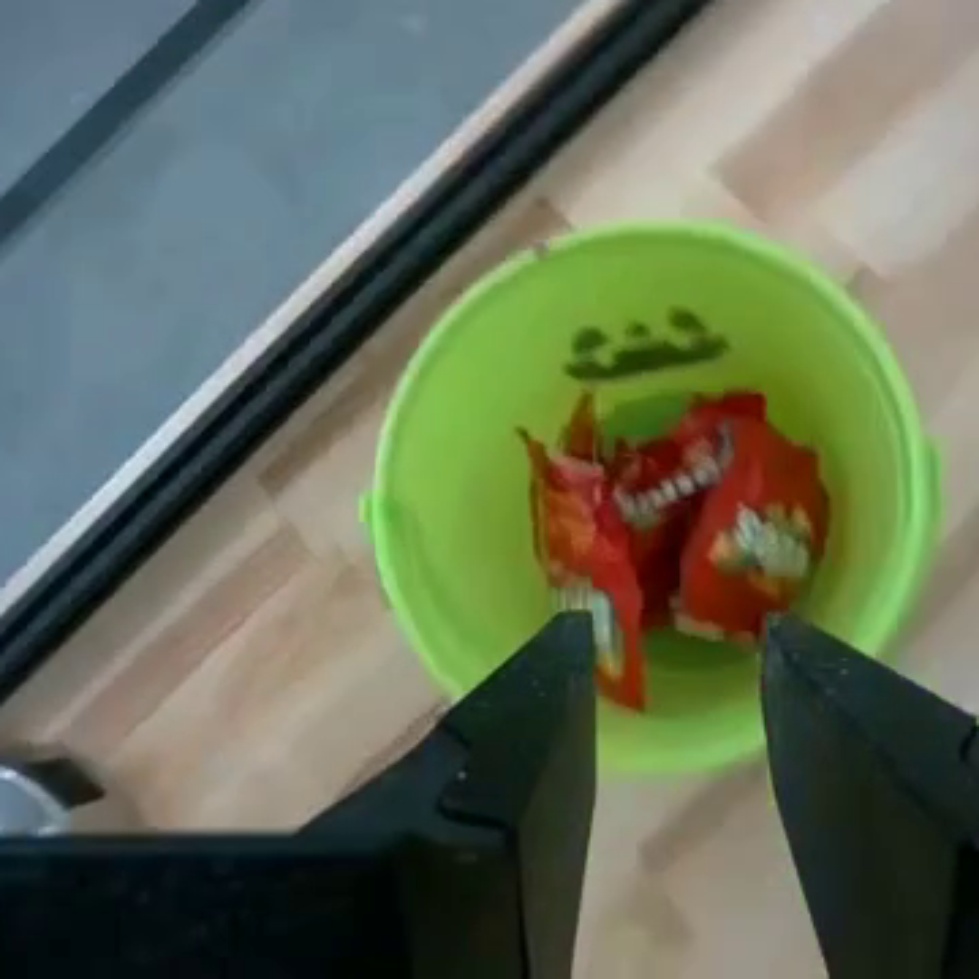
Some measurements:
If the goal is to get the red packet at <751, 553> nearer the photo's vertical midline, should I tap its left or right side?
Options: right | left
right
If you stood in front of the camera, facing it, which way, right or left, would you turn your head to look straight at the red packet at <751, 553>?
Options: right | left
left
